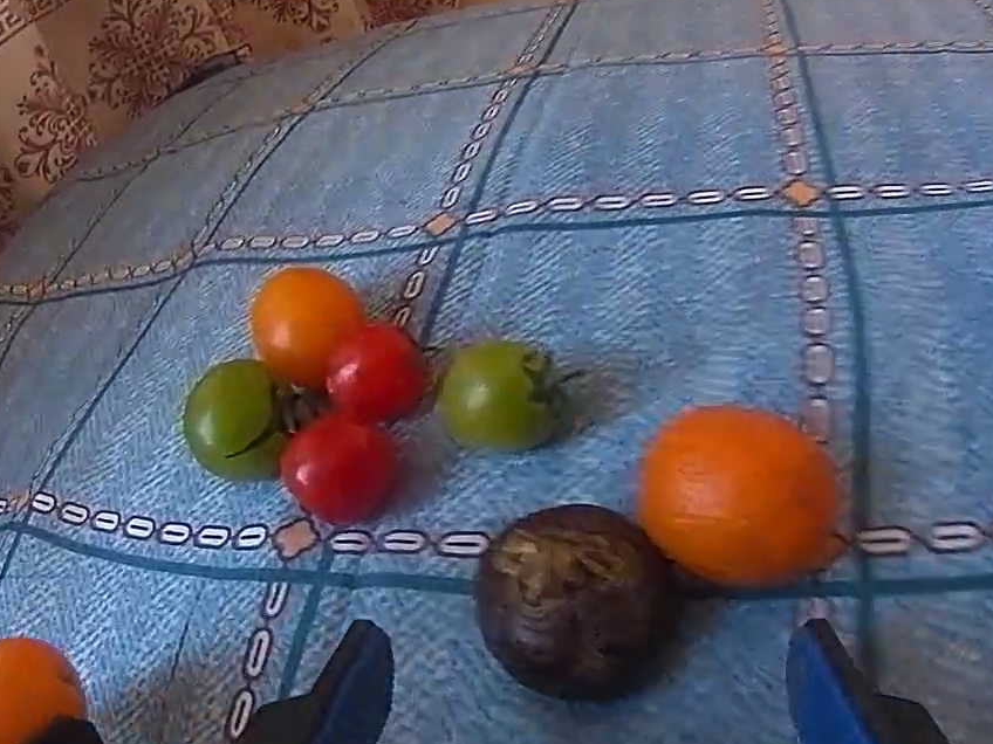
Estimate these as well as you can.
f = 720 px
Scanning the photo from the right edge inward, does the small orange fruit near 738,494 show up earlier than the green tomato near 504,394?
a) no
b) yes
b)
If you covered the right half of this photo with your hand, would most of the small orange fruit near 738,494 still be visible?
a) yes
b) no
b)
